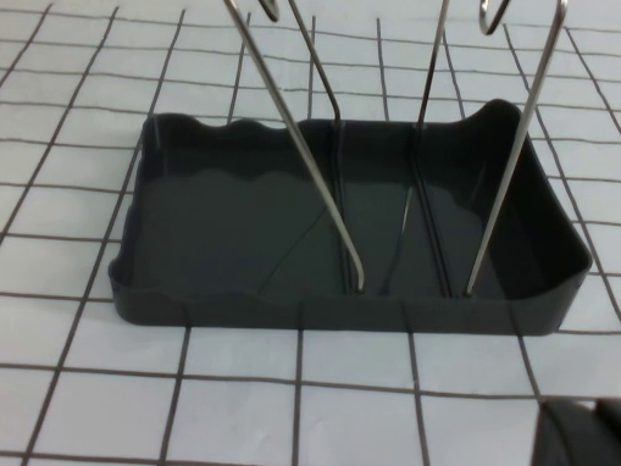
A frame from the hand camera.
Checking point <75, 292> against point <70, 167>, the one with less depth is point <75, 292>.
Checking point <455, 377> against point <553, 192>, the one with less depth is point <455, 377>.
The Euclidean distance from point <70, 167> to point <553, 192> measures 0.261 m.
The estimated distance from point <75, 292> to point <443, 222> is 0.195 m.
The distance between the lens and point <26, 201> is 0.386 m.
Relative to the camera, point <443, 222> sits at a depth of 0.404 m.
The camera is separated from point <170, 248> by 0.373 m.
